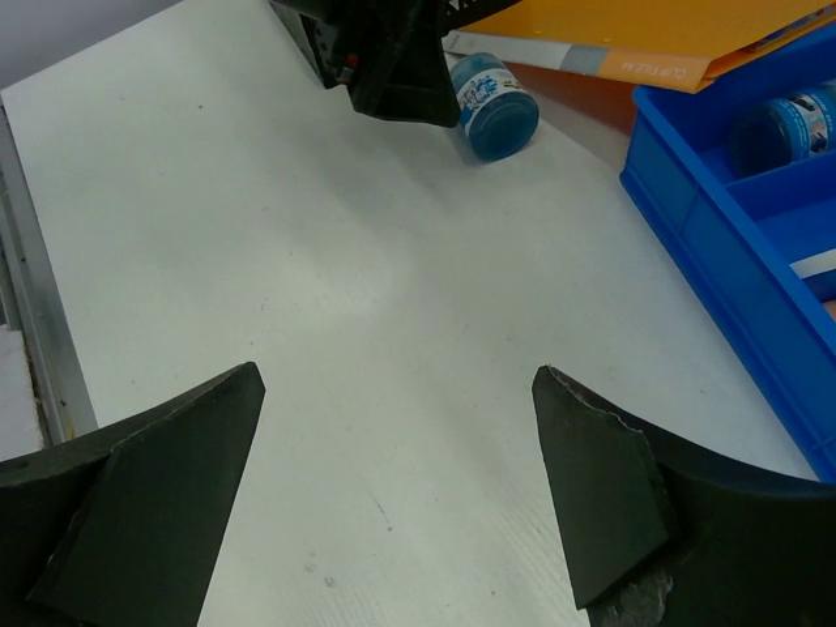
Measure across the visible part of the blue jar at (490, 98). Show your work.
Real span ≈ 9.1 cm
Edge pixels: (469, 56), (516, 151)
Span in the image = √((516 − 469)² + (151 − 56)²) = 106 px
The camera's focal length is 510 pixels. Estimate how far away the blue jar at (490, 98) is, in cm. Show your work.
Depth = focal length × real span ÷ span in the image = 510 × 9.1 ÷ 106 = 43.8 cm
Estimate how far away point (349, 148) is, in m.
0.508
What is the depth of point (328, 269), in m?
0.437
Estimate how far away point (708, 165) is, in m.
0.416
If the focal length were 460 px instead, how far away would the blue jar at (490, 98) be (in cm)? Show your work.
Depth = focal length × real span ÷ span in the image = 460 × 9.1 ÷ 106 = 39.5 cm
